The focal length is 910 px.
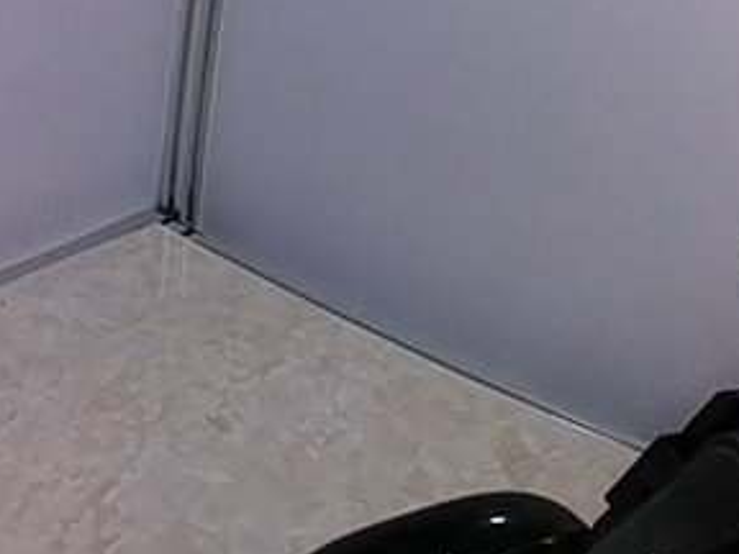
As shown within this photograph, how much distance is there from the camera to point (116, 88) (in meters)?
0.789

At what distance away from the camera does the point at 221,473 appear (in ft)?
1.875

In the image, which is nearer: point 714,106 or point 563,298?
point 714,106

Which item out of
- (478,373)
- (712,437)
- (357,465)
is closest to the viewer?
(712,437)

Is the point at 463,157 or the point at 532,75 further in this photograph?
the point at 463,157

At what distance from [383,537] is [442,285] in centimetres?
66.6

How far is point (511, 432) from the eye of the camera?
25.88 inches

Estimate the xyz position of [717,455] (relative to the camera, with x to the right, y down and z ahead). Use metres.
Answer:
(0.071, 0.039, 0.178)

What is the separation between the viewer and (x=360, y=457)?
0.607 metres

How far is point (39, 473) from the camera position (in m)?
0.537

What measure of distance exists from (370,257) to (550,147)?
0.210 m

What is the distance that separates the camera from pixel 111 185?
0.833 m

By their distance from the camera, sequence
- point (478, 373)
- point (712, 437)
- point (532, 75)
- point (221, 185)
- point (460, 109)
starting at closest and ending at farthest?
point (712, 437) → point (532, 75) → point (460, 109) → point (478, 373) → point (221, 185)

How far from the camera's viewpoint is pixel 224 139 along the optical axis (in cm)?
87.7

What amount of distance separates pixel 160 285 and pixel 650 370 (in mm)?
409

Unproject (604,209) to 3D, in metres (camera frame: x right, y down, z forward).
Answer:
(0.181, -0.052, 0.684)

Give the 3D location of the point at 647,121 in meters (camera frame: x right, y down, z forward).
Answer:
(0.205, -0.114, 0.641)

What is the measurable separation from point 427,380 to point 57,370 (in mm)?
278

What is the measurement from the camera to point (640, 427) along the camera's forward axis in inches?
28.81

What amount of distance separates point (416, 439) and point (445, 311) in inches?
7.50

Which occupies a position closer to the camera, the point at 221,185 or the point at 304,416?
the point at 304,416

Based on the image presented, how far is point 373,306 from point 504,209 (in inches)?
6.85

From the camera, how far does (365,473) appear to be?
0.595 metres
